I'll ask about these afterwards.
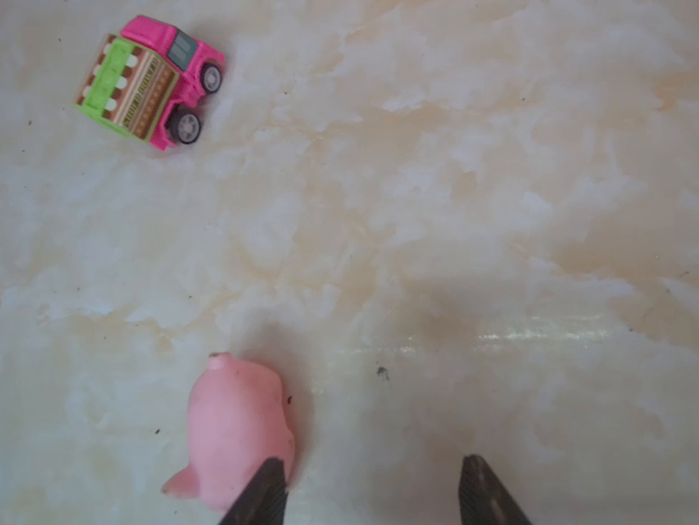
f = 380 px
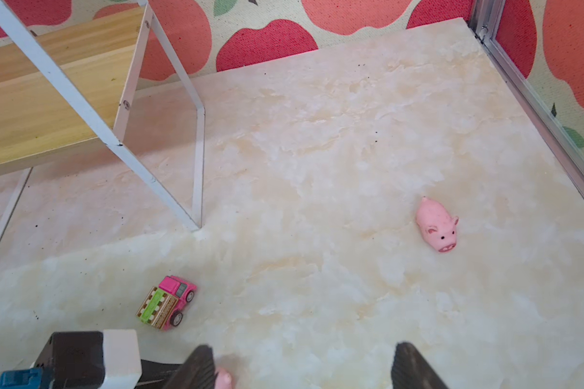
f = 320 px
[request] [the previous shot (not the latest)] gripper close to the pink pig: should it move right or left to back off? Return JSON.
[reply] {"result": "right"}
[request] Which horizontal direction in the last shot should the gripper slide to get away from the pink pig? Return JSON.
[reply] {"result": "left"}
